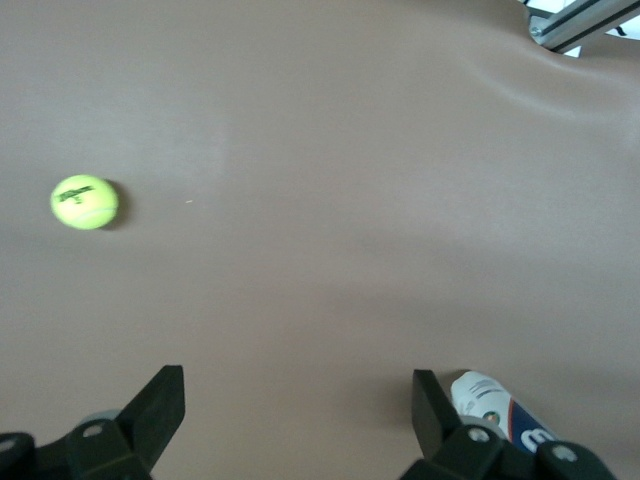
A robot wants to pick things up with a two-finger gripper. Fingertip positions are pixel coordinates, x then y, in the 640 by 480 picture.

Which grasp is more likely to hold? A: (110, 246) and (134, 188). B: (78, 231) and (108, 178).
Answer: B

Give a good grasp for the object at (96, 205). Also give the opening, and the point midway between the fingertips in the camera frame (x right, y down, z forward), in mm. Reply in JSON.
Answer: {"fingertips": [[84, 167], [92, 235]], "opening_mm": 87, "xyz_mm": [-298, -54, 488]}

